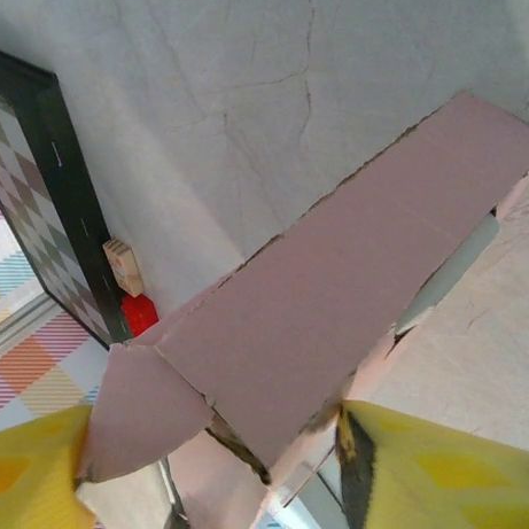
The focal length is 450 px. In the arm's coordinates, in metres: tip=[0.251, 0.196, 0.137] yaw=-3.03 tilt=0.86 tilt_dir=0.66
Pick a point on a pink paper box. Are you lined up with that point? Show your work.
Pink paper box: at (256, 351)
Spot straight below the gripper: (218, 425)
Error right in the image ≈ -0.003 m
Error up in the image ≈ 0.012 m
Image right, in the arm's axes = (cos(yaw), sin(yaw)) = (cos(-3.03), sin(-3.03)) = (-0.994, -0.111)
Image up, in the arm's axes = (-sin(yaw), cos(yaw)) = (0.111, -0.994)
Move = error right * image right + error up * image up = -0.003 * (-0.994, -0.111) + 0.012 * (0.111, -0.994) = (0.004, -0.012) m
New position = tip + move = (0.251, 0.196) + (0.004, -0.012) = (0.255, 0.184) m
Length of the move = sqrt(0.004^2 + (-0.012)^2) = 0.013 m
Lined up (within 0.02 m)? 0.013 < 0.02, so yes
